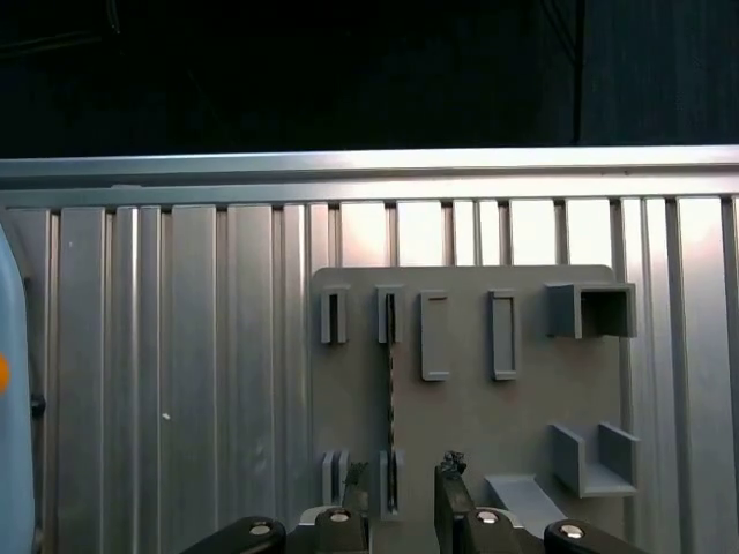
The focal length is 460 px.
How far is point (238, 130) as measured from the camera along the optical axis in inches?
44.78

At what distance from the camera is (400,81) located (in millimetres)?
1135

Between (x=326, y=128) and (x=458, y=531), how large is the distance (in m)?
1.114

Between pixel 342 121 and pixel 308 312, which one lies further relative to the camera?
pixel 342 121

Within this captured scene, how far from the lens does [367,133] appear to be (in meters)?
1.128

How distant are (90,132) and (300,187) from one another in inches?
43.34

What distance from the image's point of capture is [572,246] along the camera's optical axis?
32.0 cm

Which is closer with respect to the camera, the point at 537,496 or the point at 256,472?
the point at 537,496

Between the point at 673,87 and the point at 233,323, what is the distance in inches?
50.83

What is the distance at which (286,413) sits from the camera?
315 millimetres

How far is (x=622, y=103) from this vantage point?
3.694ft

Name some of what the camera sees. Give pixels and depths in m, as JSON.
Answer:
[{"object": "grey plate", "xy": [485, 417], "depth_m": 0.308}]

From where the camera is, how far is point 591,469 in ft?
0.962

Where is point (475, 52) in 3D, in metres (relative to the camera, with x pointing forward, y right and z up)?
(1.137, 0.269, 0.577)

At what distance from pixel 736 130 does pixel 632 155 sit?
111.6 centimetres

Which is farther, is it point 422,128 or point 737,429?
point 422,128

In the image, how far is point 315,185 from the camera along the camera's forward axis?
1.056 feet

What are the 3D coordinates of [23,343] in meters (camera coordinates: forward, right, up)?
(0.287, -0.218, -0.038)
